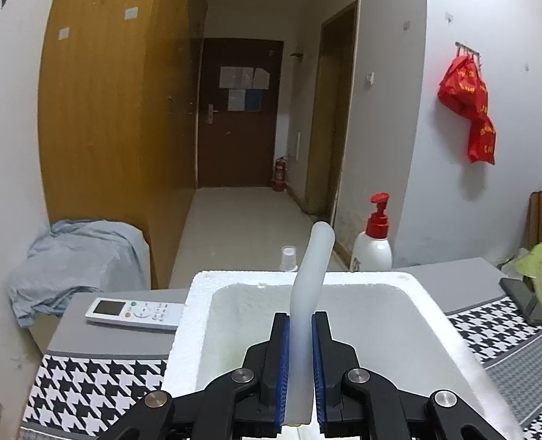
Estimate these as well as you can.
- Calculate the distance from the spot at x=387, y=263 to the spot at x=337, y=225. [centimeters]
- Close to 192.6cm.
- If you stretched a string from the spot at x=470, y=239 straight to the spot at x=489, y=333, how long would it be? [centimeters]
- Approximately 151.6cm.
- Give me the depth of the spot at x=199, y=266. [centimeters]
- It's about 195.7cm away.
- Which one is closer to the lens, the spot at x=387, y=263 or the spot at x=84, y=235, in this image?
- The spot at x=387, y=263 is nearer.
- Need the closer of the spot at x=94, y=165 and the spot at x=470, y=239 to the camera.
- The spot at x=94, y=165 sits closer.
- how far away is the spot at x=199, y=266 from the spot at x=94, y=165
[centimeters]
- Looks like 106.9cm.
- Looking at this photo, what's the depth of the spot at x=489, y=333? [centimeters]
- 33.5cm.
